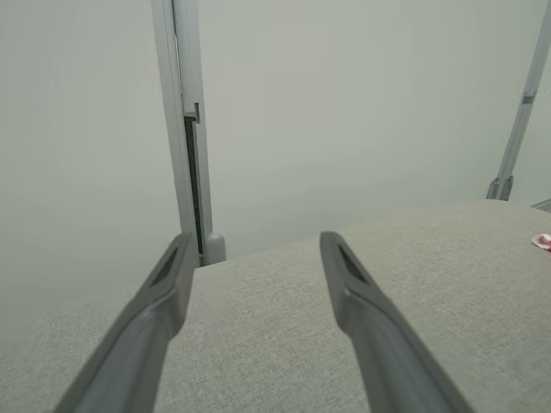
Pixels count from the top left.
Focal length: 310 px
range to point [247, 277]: 12.6 in.
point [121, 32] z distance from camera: 18.4 in.
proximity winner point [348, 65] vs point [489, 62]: Point [348, 65].
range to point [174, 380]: 7.9 in.
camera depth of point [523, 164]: 42.3 in.
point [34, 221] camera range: 19.7 in.
